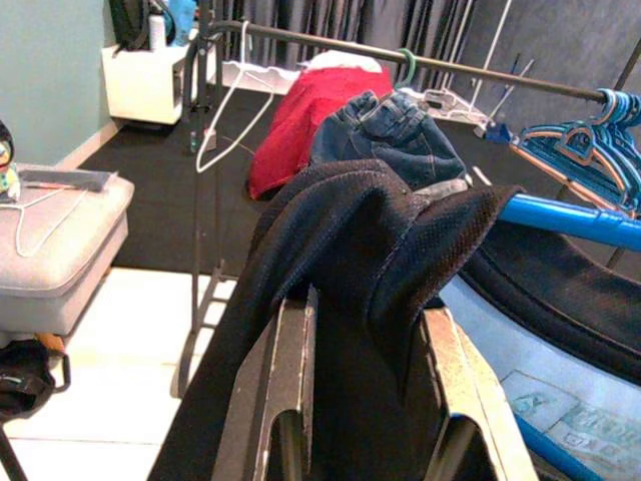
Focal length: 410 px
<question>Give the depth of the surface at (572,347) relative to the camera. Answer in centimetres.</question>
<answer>The surface at (572,347) sits about 16cm away.</answer>
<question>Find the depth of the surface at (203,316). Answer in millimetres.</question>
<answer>Roughly 1150mm.</answer>
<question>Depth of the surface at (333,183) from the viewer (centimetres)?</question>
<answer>That's 10cm.</answer>
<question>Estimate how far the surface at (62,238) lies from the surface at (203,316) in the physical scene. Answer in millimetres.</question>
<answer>Roughly 407mm in a straight line.</answer>
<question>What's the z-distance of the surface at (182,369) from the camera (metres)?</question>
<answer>That's 0.99m.</answer>
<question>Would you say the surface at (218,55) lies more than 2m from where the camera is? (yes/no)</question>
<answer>No</answer>
